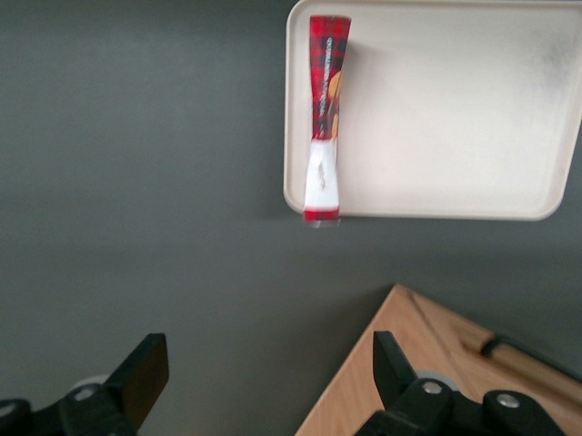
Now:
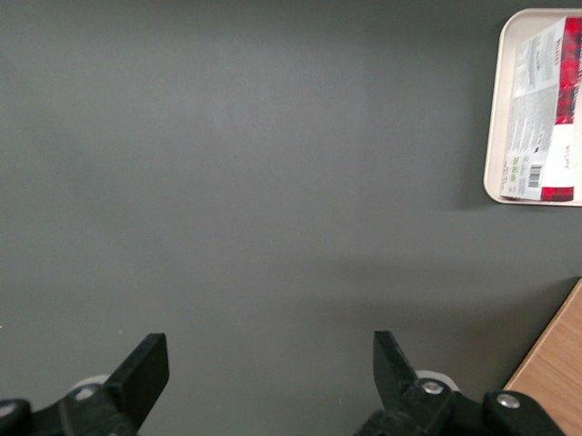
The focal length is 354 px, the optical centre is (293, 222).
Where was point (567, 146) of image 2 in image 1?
[321, 164]
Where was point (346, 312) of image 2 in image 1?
[161, 324]
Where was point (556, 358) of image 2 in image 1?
[356, 368]
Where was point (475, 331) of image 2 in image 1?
[293, 340]
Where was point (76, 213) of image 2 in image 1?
out of view
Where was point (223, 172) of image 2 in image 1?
[4, 183]
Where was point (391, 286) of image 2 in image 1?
[202, 298]
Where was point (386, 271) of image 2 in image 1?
[194, 283]
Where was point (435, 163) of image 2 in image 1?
[231, 171]
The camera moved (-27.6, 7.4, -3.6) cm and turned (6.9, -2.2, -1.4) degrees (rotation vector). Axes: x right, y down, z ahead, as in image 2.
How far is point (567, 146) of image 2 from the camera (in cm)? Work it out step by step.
In image 1: (321, 164)
Lens distortion: small
Corrected for the turn = (321, 164) rotated by (-6.9, 2.2, 1.4) degrees = (335, 208)
Shift in x = 335 - 567 = -232 px
Pixels from centre = 335 - 293 = 42 px
Depth = (focal length * move right - pixels from centre * move ahead) / shift = (354 * (-27.6) - 42 * (-3.6)) / (-232) = (-9770.4 - (-151.2)) / (-232) = -9619.2 / (-232) = 41.5 cm
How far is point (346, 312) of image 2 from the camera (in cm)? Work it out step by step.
In image 1: (161, 324)
Lens distortion: small
Corrected for the turn = (161, 324) rotated by (-6.9, 2.2, 1.4) degrees = (168, 367)
Shift in x = 168 - 346 = -178 px
Pixels from centre = 168 - 293 = -125 px
Depth = (focal length * move right - pixels from centre * move ahead) / shift = (354 * (-27.6) - (-125) * (-3.6)) / (-178) = (-9770.4 - 450) / (-178) = -10220.4 / (-178) = 57.4 cm
